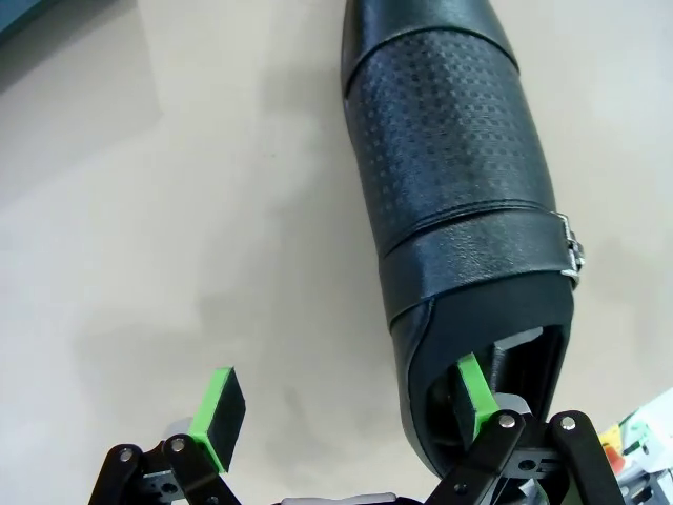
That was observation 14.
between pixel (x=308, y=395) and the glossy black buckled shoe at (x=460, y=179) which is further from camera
Pixel (x=308, y=395)
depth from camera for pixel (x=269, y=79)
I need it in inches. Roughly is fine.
7in
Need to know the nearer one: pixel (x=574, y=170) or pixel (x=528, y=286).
Pixel (x=528, y=286)
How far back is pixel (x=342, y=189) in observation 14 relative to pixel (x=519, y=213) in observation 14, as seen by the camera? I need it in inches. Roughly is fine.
3in
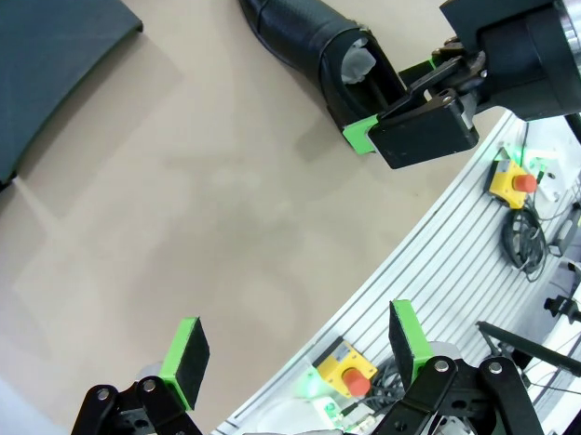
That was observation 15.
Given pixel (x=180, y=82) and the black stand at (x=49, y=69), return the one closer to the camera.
The black stand at (x=49, y=69)
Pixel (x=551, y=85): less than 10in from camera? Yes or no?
Yes
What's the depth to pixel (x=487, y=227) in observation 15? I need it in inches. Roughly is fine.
25in
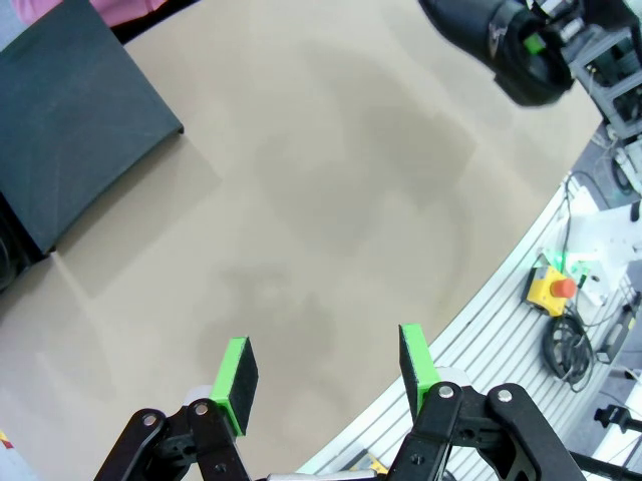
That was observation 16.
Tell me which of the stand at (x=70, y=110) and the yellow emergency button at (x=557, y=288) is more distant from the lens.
The yellow emergency button
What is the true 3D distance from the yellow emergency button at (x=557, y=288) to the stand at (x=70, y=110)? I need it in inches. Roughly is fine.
31in
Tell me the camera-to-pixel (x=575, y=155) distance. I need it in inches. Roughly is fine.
22in
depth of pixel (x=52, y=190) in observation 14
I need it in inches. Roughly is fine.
7in
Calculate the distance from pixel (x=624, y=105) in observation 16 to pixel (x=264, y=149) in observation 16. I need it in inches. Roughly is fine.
103in
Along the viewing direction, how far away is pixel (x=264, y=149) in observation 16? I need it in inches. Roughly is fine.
17in
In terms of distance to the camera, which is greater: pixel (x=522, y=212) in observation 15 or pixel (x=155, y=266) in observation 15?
Pixel (x=522, y=212) in observation 15
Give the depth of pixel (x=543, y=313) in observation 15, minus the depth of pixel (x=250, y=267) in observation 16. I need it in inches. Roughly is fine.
12in
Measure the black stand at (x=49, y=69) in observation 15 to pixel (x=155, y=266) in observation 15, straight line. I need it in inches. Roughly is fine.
9in
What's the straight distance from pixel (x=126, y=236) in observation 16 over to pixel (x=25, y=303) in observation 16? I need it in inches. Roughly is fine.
7in
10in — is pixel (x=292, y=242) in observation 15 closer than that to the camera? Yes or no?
No
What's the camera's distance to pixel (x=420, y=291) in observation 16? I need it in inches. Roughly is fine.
18in
